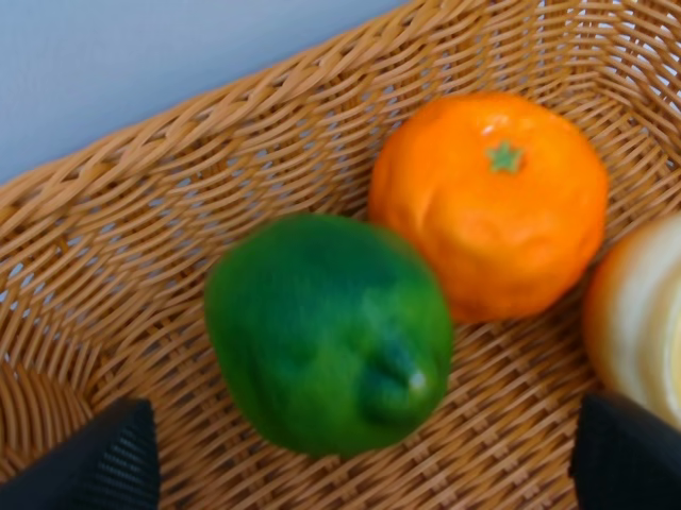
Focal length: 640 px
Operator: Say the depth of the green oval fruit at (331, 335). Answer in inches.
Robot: 5.4
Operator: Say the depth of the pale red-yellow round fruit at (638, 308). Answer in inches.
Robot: 6.7
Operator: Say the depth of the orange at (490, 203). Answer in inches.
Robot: 6.7
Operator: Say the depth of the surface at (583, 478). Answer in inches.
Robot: 4.6
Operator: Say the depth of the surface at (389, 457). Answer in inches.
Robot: 8.1
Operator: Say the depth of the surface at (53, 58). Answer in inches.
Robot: 7.4
